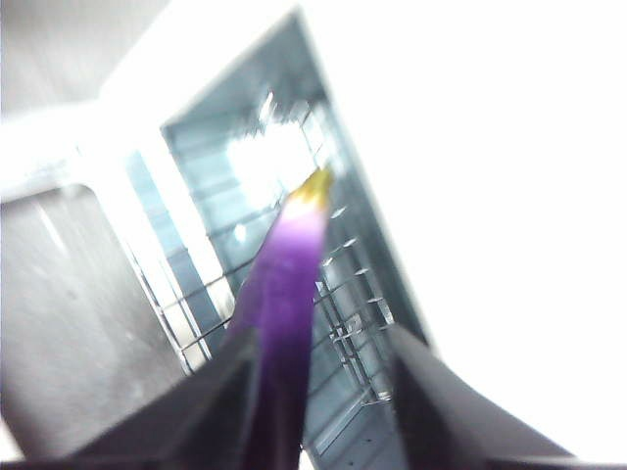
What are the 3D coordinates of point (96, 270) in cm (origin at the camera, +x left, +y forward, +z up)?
(13.9, 27.4, -2.3)

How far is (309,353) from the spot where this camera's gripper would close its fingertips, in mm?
6

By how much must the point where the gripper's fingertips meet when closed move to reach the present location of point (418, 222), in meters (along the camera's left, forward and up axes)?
(-0.041, 0.067, 0.034)

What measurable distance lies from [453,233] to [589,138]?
0.196 ft

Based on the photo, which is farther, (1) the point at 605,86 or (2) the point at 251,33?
(2) the point at 251,33

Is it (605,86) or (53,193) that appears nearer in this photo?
(605,86)

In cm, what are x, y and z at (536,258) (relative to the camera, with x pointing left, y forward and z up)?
(-8.4, 17.2, -1.0)

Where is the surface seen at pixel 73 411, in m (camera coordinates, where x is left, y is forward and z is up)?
(0.141, 0.254, -0.102)

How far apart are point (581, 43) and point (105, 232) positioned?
0.873ft

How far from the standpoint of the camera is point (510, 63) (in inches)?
5.77

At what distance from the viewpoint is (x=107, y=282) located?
0.277m

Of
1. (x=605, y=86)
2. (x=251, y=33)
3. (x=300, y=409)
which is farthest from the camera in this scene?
(x=251, y=33)

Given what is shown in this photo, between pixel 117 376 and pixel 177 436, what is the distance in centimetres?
23.2

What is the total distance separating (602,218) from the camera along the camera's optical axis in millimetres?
155

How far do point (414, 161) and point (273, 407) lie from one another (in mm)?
111

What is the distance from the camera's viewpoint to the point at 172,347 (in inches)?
11.80

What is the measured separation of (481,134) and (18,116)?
0.253 meters

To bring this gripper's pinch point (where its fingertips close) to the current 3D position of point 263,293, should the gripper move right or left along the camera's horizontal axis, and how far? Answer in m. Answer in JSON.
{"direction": "left", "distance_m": 0.019}

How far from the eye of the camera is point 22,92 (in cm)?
25.8

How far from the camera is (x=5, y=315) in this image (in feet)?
0.781

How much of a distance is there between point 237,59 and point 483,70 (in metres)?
0.105

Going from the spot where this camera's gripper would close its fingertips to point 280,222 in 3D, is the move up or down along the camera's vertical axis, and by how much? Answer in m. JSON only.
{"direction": "up", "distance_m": 0.034}

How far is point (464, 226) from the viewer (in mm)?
181

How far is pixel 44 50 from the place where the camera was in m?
0.269

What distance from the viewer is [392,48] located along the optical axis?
162mm

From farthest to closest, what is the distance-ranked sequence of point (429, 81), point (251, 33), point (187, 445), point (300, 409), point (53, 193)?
1. point (53, 193)
2. point (251, 33)
3. point (429, 81)
4. point (300, 409)
5. point (187, 445)

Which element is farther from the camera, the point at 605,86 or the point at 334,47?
the point at 334,47
